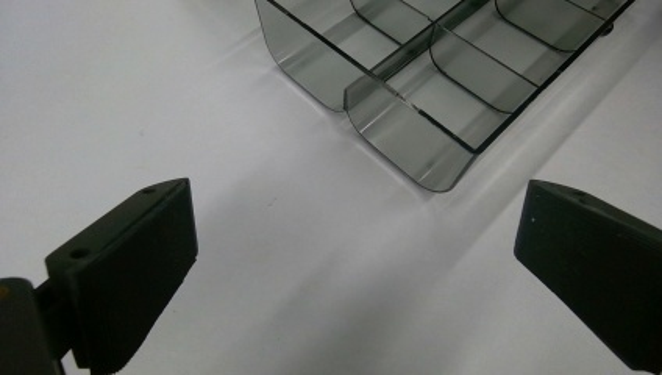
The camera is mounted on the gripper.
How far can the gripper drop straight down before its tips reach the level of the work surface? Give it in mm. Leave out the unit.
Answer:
37
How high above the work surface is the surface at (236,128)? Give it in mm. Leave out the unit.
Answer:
0
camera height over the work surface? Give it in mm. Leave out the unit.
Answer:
143
